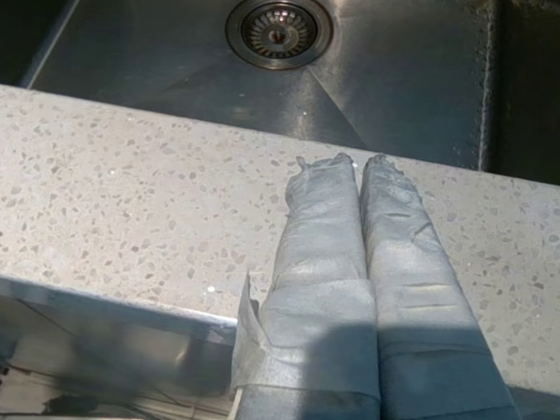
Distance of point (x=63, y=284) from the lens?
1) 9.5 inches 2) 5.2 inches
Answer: 1
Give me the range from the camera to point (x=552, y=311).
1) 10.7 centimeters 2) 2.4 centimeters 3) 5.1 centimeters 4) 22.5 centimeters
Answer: 4
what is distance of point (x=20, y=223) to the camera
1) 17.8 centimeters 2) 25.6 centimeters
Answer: 2
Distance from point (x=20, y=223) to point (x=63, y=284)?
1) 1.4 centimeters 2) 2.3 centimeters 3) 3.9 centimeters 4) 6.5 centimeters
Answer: 3
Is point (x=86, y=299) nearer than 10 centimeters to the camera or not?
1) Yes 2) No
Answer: 2
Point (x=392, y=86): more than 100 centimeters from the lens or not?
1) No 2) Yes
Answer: 1
